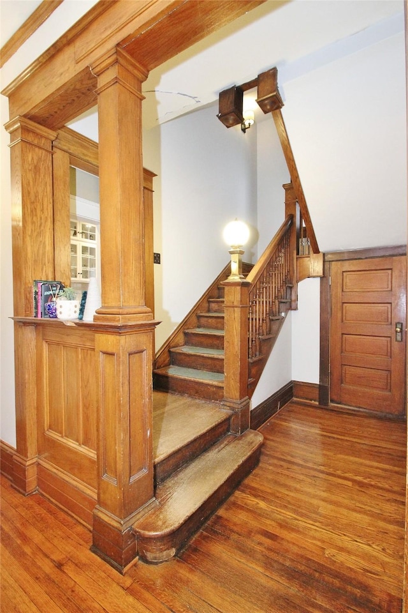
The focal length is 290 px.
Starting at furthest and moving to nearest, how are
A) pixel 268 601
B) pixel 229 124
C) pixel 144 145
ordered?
pixel 144 145
pixel 229 124
pixel 268 601

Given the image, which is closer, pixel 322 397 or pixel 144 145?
pixel 144 145

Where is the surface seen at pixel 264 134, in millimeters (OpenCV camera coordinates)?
(1016, -2897, 4926)

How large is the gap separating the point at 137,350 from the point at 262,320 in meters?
1.78

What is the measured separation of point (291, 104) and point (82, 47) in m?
1.70

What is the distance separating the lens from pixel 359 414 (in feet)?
11.1

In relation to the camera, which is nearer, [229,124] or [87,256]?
[229,124]

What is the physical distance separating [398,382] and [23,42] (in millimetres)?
4324

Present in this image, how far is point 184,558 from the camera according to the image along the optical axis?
1.45 m

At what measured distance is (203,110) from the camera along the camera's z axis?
3.75 metres

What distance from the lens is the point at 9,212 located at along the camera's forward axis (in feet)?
6.69

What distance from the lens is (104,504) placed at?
1.47m

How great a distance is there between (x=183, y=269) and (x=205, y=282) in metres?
0.48

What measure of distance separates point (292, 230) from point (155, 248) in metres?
1.78

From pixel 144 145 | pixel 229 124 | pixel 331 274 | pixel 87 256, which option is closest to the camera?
pixel 229 124

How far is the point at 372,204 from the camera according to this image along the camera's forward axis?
2.84m

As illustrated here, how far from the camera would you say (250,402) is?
2605 millimetres

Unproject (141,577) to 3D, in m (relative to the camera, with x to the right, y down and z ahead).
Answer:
(-0.29, 1.25, 1.35)

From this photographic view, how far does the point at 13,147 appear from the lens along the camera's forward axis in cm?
193

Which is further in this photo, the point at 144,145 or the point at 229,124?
the point at 144,145

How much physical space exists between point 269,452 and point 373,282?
225cm

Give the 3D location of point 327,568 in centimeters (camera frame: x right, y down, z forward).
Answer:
(59, 126, 140)

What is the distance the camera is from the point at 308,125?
2.51 metres
